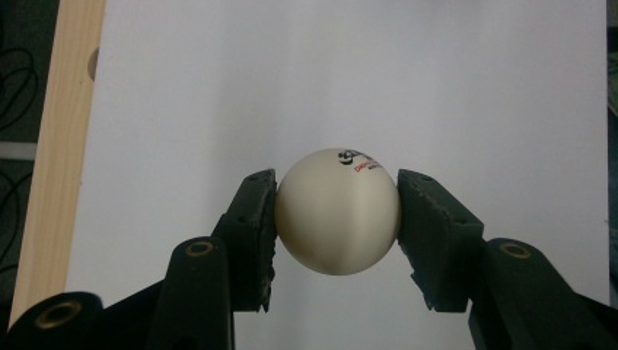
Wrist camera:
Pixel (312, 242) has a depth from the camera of 3 in.
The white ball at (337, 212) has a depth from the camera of 3 in.
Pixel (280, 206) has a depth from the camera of 3 in.
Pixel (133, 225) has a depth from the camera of 13 in.
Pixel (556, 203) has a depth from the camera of 10 in.
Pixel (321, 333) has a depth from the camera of 11 in.
